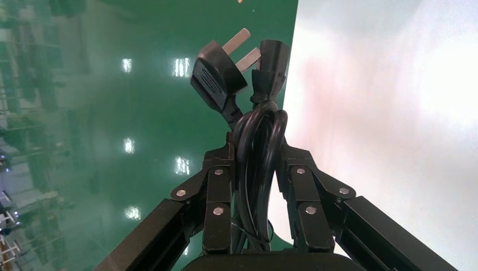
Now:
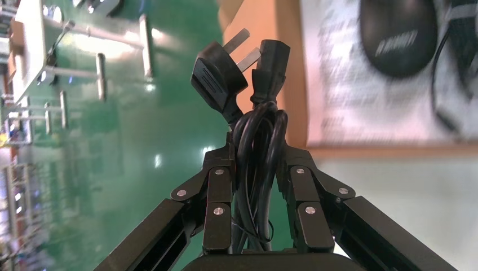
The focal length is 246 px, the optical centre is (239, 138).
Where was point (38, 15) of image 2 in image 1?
out of view
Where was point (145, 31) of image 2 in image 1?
out of view
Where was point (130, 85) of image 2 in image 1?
out of view
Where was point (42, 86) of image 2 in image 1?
out of view
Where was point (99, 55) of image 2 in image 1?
out of view
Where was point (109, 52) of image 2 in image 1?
out of view
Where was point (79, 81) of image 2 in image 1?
out of view
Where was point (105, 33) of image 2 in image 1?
out of view
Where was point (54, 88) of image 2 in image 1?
out of view
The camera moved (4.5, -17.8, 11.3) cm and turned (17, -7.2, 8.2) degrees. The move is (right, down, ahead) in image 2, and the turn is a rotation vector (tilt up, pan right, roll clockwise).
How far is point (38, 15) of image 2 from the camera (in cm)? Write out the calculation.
Match in image 1: out of view, so can't triangulate
Depth ≈ 152.0 cm
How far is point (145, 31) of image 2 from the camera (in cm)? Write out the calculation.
Match in image 1: out of view, so can't triangulate
Depth ≈ 198.2 cm
